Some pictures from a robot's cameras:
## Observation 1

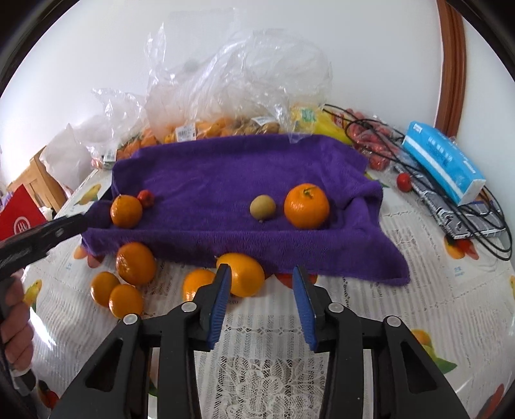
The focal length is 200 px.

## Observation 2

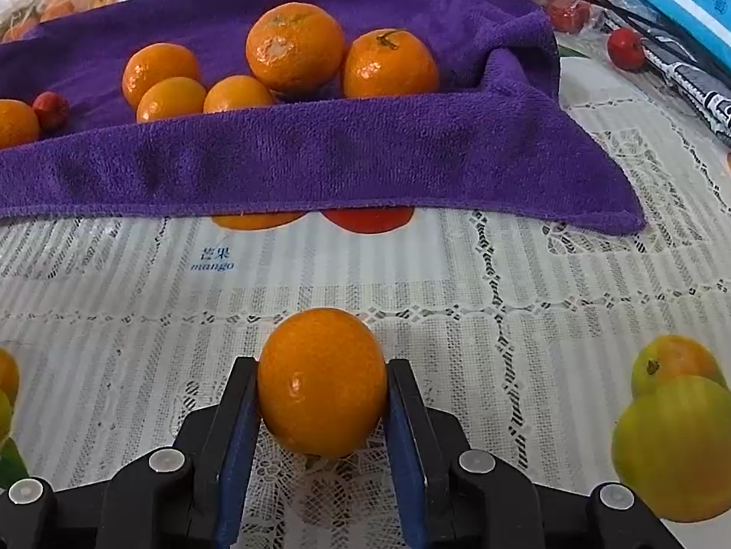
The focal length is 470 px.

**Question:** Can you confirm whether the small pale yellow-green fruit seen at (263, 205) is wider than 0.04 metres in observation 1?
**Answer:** No.

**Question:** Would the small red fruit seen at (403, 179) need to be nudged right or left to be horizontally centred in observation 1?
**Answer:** Left.

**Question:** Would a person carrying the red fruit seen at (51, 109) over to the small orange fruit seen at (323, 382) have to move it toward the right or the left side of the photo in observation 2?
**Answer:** Right.

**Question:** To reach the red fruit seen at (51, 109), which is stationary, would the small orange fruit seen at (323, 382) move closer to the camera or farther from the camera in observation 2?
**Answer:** Farther.

